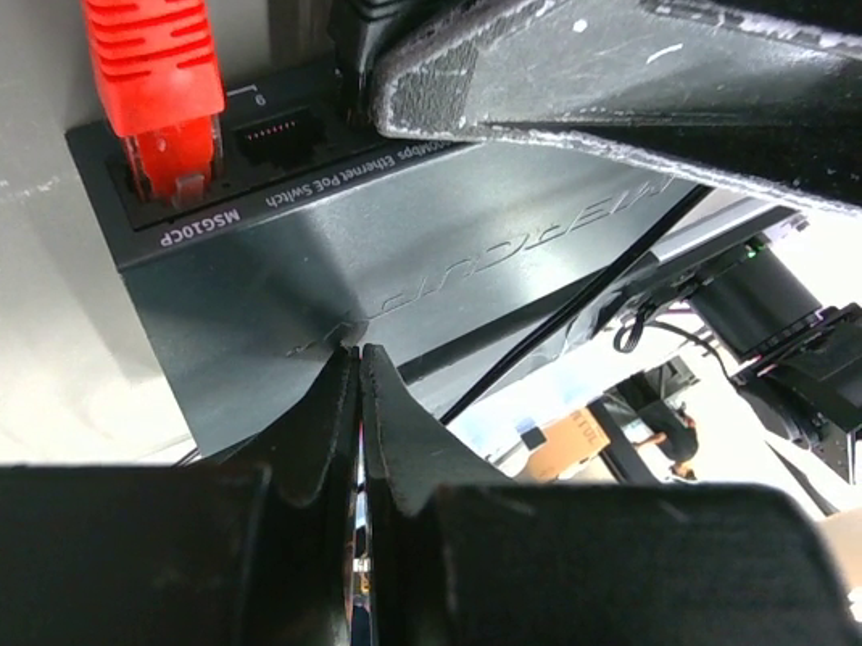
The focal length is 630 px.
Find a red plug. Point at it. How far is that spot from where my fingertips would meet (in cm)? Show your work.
Where the fingertips would meet: pixel (358, 359), depth: about 14.9 cm
Red plug: pixel (150, 44), depth: about 6.6 cm
Forward = object depth - fingertip depth = 6.6 - 14.9 = -8.3 cm
Right of the fingertips: about -2.3 cm
Down from the fingertips: about -4.4 cm
Straight-line distance = sqrt(forward^2 + right^2 + down^2) = sqrt((-8.3)^2 + (-2.3)^2 + (-4.4)^2) = 9.7 cm
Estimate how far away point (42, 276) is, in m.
0.114
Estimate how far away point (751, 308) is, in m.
0.395
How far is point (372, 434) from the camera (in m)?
0.092
